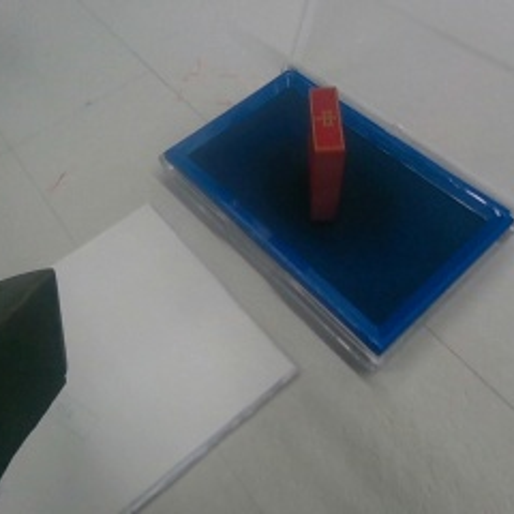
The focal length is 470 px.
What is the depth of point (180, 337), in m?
0.189
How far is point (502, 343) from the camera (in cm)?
17.8
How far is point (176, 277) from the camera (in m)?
0.203
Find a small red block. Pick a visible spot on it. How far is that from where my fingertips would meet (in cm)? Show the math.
Where the fingertips would meet: pixel (286, 283), depth ≈ 11.2 cm
Small red block: pixel (328, 138), depth ≈ 16.2 cm
Forward = object depth − fingertip depth = 16.2 − 11.2 = 5.0 cm
Right of the fingertips ≈ 1.9 cm
Down from the fingertips ≈ -4.8 cm
Total distance = √(forward² + right² + down²) = √(5.0² + 1.9² + (-4.8)²) = 7.2 cm
